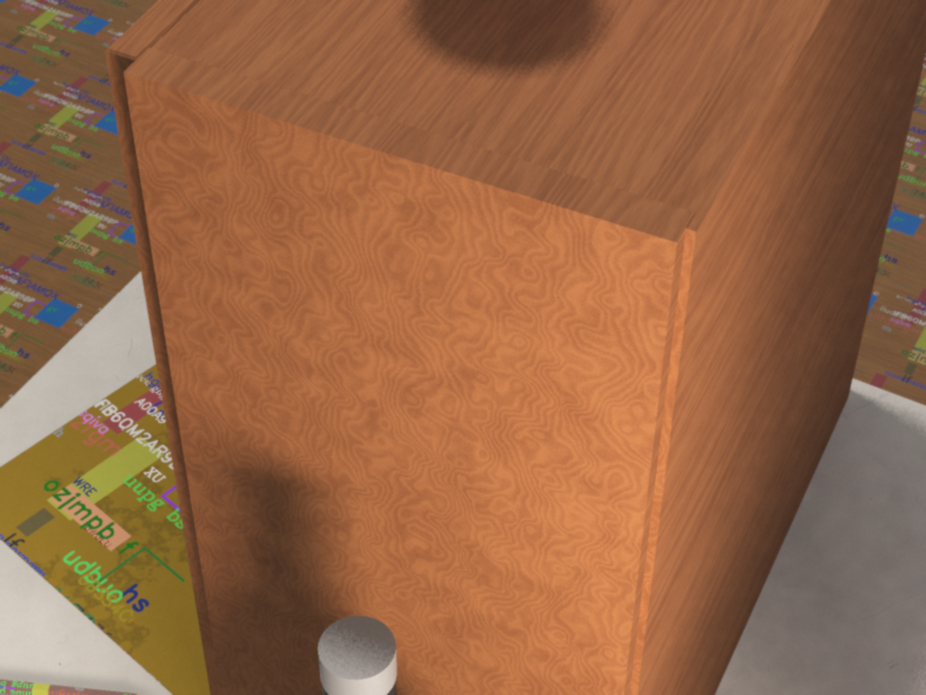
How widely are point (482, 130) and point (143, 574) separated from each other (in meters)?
0.551

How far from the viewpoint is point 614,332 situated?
2.058 feet

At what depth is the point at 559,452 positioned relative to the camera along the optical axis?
682 mm

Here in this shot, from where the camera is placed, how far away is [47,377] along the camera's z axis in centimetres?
121.4

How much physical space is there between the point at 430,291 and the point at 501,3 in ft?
0.382

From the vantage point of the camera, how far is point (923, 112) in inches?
116.00

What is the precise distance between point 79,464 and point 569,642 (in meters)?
0.495

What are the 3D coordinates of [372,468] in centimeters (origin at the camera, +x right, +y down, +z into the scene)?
(-3.7, 5.0, 74.2)

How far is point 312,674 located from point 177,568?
249 mm

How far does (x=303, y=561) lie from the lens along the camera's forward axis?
2.661 ft

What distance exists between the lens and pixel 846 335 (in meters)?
1.081

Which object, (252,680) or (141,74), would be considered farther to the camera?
(252,680)

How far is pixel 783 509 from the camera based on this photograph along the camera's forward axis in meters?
1.063

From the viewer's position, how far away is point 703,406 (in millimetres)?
708

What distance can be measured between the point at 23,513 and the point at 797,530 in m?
0.483

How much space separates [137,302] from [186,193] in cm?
60.0

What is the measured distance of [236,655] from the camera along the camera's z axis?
0.894 metres

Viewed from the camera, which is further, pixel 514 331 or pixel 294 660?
pixel 294 660

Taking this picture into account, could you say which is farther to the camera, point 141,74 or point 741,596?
point 741,596

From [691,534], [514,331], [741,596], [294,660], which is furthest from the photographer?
[741,596]

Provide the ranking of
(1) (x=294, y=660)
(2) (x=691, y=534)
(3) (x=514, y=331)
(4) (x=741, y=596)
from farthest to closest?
1. (4) (x=741, y=596)
2. (1) (x=294, y=660)
3. (2) (x=691, y=534)
4. (3) (x=514, y=331)

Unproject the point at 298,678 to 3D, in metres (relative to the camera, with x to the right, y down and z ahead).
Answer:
(-0.080, 0.161, 0.882)

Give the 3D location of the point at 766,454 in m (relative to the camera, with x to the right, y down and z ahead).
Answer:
(0.154, 0.054, 0.918)
